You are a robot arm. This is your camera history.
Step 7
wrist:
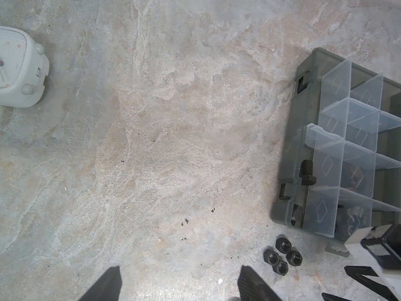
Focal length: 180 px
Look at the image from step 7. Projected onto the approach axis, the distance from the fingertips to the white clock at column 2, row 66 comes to 21.7cm.
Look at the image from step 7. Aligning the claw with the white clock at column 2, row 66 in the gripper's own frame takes 23.3cm left and 9.5cm up.
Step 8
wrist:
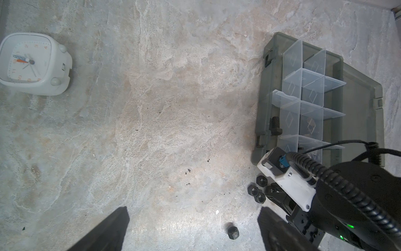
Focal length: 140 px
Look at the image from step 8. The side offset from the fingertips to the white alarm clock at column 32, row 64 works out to 26.9cm left.
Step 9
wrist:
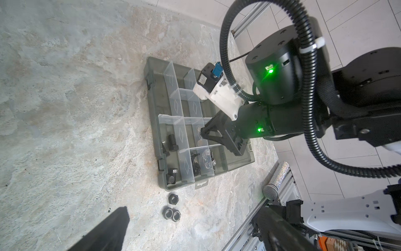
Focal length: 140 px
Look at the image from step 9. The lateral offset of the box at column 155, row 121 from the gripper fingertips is 8.7cm left.
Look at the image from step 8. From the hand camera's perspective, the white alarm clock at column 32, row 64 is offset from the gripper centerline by 8.1cm up.
